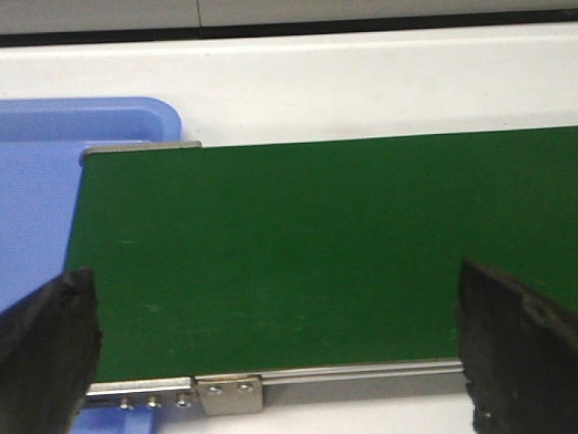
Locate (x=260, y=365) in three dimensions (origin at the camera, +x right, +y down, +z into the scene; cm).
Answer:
(-1.4, 7.5, 28.0)

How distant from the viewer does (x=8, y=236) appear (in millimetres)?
388

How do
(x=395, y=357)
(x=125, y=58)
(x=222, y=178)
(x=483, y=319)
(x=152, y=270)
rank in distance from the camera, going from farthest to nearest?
(x=125, y=58) > (x=222, y=178) > (x=152, y=270) > (x=395, y=357) > (x=483, y=319)

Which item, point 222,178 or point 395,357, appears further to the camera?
point 222,178

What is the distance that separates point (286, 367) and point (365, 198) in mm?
114

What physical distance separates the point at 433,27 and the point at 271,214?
30.9cm

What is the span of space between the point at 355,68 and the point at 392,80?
0.114 feet

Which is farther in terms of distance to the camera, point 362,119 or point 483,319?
point 362,119

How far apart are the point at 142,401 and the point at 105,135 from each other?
23.1cm

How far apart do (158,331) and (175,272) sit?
0.03 metres

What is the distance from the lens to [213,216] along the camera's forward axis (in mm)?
328

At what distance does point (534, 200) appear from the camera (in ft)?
1.11

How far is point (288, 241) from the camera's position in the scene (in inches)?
12.57

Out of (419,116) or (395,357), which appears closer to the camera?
(395,357)

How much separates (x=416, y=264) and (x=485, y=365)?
219 millimetres

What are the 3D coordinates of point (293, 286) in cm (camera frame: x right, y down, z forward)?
(0.3, 3.8, 30.5)

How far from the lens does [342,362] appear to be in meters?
0.28

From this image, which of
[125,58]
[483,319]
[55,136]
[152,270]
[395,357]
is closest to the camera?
[483,319]

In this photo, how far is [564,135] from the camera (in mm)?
364

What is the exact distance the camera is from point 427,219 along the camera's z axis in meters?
0.33

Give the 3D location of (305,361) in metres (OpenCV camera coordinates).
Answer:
(0.008, 0.073, 0.282)

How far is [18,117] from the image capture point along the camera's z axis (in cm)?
41.5

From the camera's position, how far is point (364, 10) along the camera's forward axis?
50.3 centimetres
